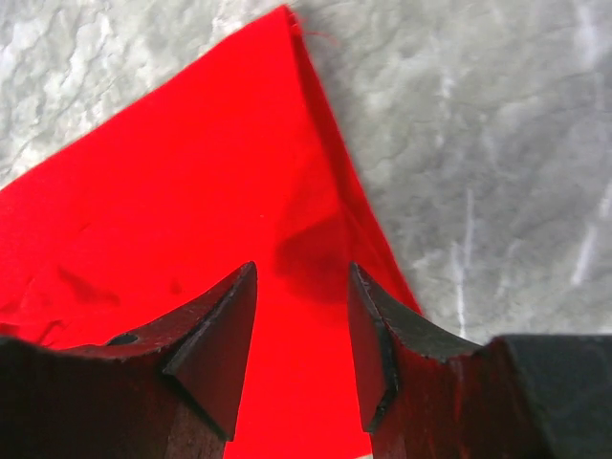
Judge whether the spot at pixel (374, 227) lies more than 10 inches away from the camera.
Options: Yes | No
No
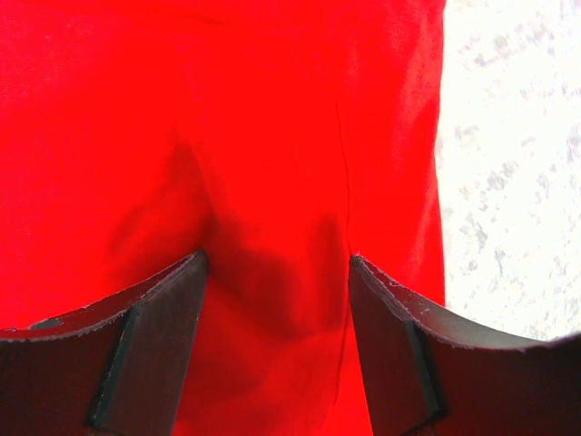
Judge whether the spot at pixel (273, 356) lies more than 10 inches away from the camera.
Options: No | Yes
No
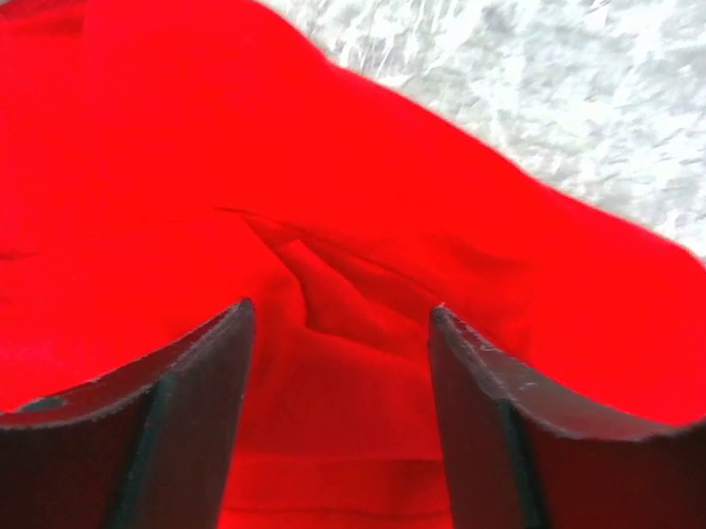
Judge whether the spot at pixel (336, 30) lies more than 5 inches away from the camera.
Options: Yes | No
Yes
